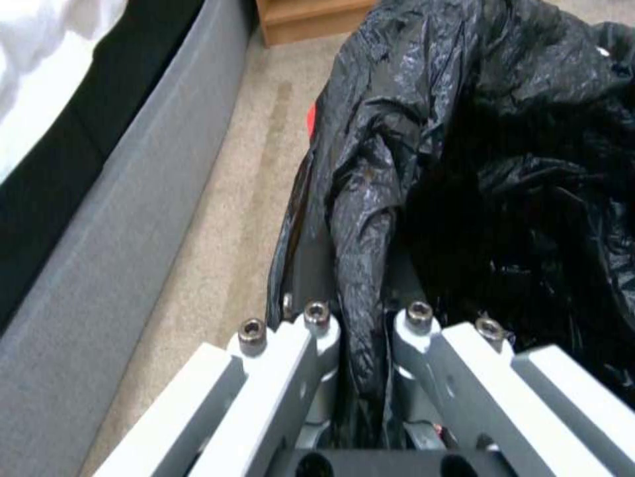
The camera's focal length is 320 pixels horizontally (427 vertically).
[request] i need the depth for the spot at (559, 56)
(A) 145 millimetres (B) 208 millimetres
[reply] A
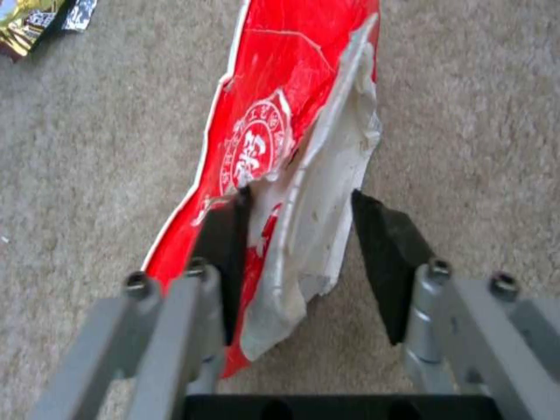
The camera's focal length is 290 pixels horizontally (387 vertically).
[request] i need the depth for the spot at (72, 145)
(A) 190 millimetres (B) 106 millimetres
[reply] A
